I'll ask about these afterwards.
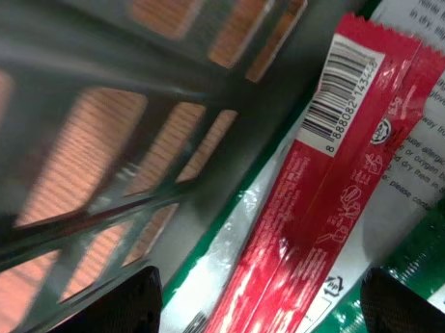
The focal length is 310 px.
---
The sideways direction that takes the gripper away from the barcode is left.
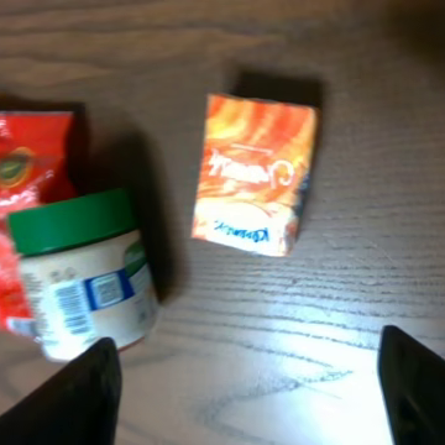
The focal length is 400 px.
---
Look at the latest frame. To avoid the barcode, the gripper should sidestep right.
